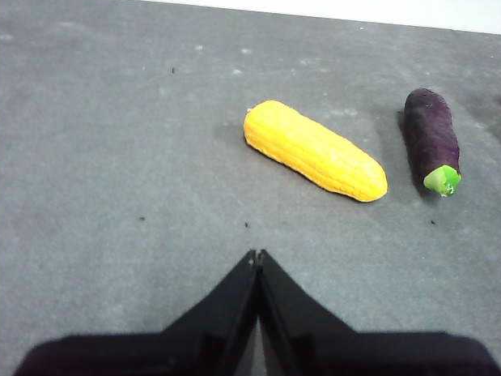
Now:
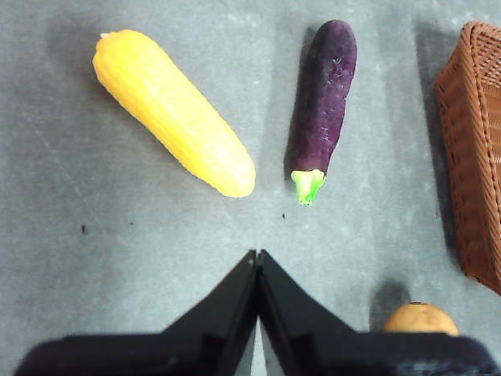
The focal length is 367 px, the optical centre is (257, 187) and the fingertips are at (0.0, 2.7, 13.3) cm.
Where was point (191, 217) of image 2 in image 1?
[335, 220]
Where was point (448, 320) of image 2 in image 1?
out of view
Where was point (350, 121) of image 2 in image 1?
[471, 157]
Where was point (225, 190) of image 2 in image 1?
[361, 186]
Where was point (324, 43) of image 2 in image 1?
[413, 101]
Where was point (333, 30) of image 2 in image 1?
[416, 92]
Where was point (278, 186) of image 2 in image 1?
[415, 200]
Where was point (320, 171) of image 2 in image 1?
[449, 166]
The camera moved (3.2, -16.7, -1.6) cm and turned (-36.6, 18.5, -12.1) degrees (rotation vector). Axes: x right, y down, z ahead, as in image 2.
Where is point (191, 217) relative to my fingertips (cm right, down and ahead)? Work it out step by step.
Match in image 1: (335, 220)
Lens distortion: small
With the camera's turn undone = (335, 220) rotated by (36.6, -18.5, 12.1) degrees = (233, -31)
Disparity in y = -31 - 217 = -248 px
Pixels from centre = -31 - 187 = -218 px
Depth = (focal length * move down - pixels from centre * move ahead) / disparity = (367 * (-16.7) - (-218) * (-1.6)) / (-248) = (-6128.9 - 348.8) / (-248) = -6477.7 / (-248) = 26.1 cm
Right of the camera = (x - centre x) * depth / focal length = (191 - 257) * 26.1 / 367 = -4.7 cm
Down from the camera = (y - centre y) * depth / focal length = (217 - 187) * 26.1 / 367 = 2.1 cm
From the fingertips = (right, down, depth) - fingertips = (-4.7, 2.1, 26.1) - (0.0, 2.7, 13.3) = (-4.7, -0.6, 12.8) cm
Between the fingers? no
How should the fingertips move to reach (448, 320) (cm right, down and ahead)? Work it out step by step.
Match in image 1: out of view, so can't triangulate
Depth ≈ 29.5 cm
Right of the camera = (x - centre x) * depth / focal length = (448 - 257) * 29.5 / 367 = 15.4 cm
Down from the camera = (y - centre y) * depth / focal length = (320 - 187) * 29.5 / 367 = 10.7 cm
From the fingertips = (right, down, depth) - fingertips = (15.4, 10.7, 29.5) - (0.0, 2.7, 13.3) = (15.4, 8.0, 16.2) cm
Between the fingers? no
